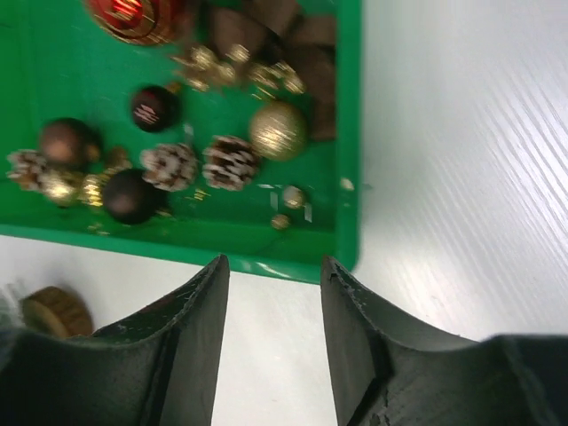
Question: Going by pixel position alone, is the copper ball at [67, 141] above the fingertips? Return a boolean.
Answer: True.

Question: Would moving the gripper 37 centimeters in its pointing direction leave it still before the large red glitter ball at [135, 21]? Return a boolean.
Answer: false

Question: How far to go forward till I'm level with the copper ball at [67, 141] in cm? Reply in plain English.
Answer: It's 15.7 centimeters.

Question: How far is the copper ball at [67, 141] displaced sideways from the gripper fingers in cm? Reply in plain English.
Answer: Around 18.0 centimeters to the left.

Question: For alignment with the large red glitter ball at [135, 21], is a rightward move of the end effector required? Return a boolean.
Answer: false

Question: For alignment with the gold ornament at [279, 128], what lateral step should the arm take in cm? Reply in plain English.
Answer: For the gold ornament at [279, 128]: 0.1 centimeters to the right.

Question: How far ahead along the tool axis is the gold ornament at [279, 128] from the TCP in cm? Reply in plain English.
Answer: About 9.8 centimeters, forward only.

